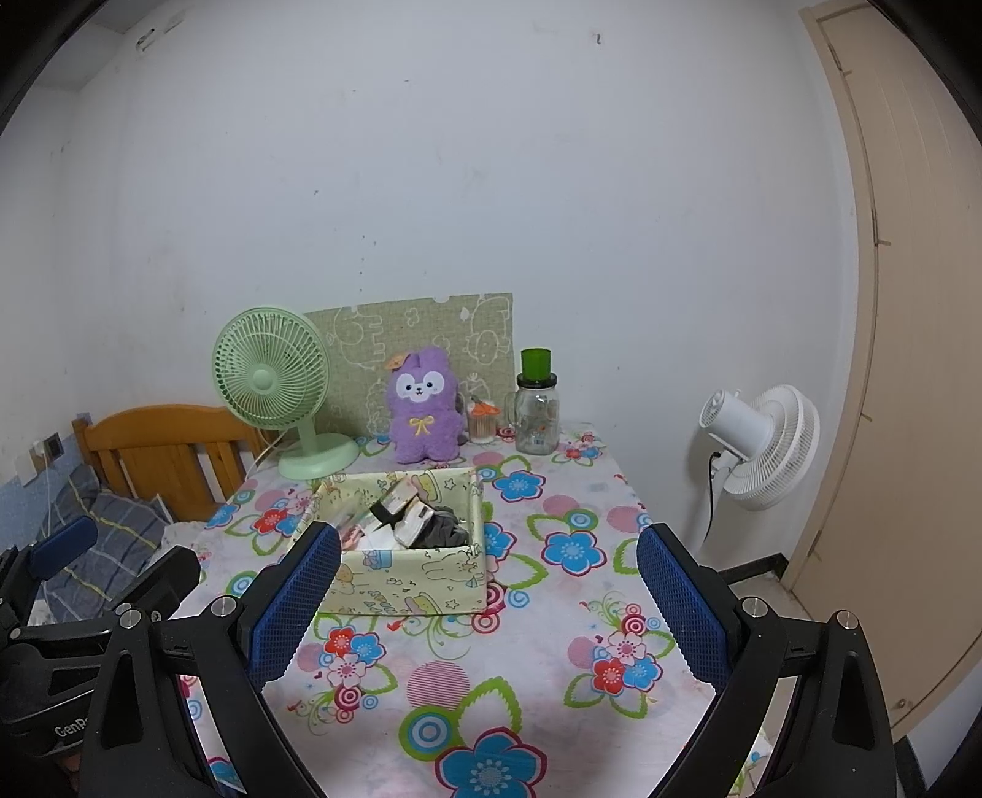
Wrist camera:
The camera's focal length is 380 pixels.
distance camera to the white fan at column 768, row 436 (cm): 63
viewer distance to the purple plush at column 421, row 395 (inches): 27
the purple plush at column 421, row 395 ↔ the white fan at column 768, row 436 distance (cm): 71
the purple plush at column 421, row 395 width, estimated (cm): 12
